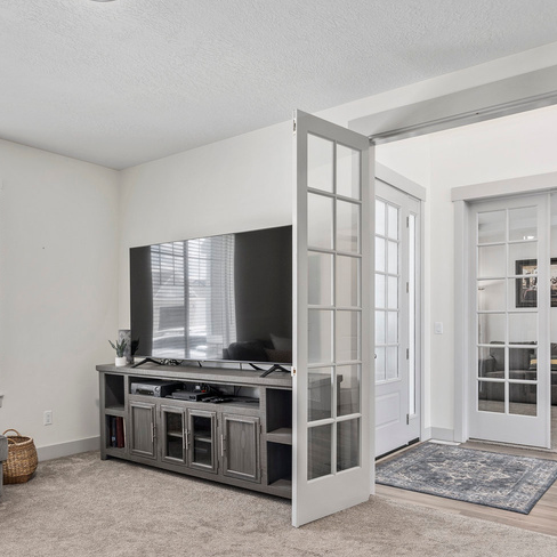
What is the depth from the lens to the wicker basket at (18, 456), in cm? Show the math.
Edges: (14, 429), (12, 484)
Physical size across the view ≈ 38.1 cm
Size in pixels = √((14 - 12)² + (484 - 429)²) = 55 px
Focal length ≈ 550 px
Distance = focal length · physical size / size in pixels = 550 · 38.1 / 55 = 381.0 cm
